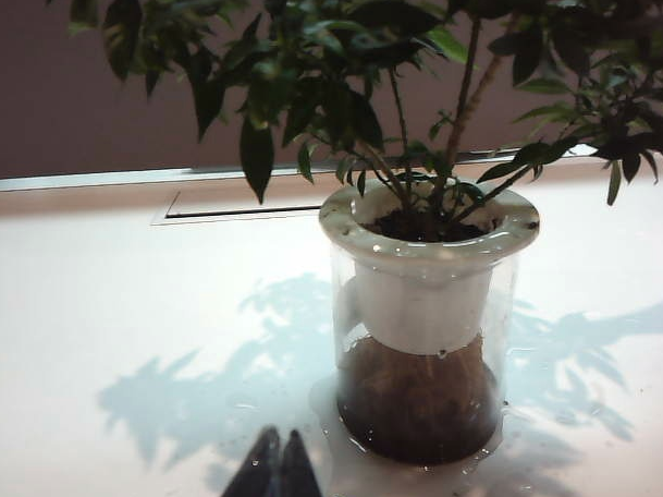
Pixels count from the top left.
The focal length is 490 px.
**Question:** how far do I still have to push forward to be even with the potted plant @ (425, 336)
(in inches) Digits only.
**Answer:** 5.3

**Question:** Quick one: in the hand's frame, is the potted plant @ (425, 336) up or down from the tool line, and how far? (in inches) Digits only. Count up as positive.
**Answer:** -3.2

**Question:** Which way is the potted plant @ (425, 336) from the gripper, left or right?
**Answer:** right

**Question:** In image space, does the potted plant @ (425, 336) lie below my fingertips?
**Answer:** no

